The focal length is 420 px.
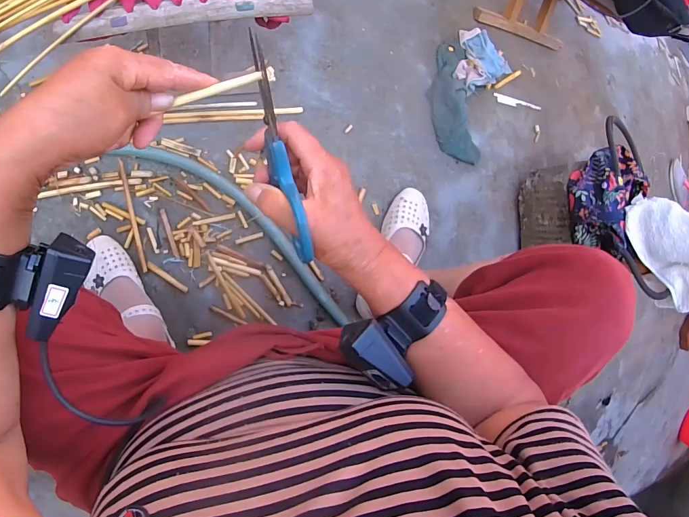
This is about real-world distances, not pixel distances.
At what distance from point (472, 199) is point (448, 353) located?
1.911 feet

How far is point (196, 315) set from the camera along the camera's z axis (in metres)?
0.664

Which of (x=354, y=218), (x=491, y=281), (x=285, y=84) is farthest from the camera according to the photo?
(x=285, y=84)

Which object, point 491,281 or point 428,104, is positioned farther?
point 428,104

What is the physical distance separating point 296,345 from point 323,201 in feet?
0.468

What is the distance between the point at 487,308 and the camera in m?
0.433

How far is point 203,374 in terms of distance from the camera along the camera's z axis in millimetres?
342

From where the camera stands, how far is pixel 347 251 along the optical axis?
31.4 cm

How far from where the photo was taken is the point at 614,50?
1030 millimetres

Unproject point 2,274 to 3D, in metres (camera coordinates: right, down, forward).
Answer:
(-0.185, 0.011, 0.173)

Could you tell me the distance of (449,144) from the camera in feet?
2.610

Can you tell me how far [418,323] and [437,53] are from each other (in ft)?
2.182

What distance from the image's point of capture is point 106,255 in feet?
1.893

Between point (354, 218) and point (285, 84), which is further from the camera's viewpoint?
point (285, 84)

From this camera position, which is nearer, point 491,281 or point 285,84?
point 491,281

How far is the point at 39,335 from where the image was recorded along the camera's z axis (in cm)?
21.2

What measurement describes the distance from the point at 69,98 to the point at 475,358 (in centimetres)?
34.4

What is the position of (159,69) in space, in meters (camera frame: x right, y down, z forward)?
(-0.105, -0.113, 0.212)

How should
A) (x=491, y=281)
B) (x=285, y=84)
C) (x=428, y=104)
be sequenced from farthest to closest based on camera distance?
(x=428, y=104), (x=285, y=84), (x=491, y=281)

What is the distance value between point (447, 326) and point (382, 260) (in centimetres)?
8.0

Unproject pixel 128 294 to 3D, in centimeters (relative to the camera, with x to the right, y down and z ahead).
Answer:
(-33.3, 5.9, 58.7)

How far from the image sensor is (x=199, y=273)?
66.2 centimetres

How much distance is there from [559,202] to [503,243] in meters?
0.184
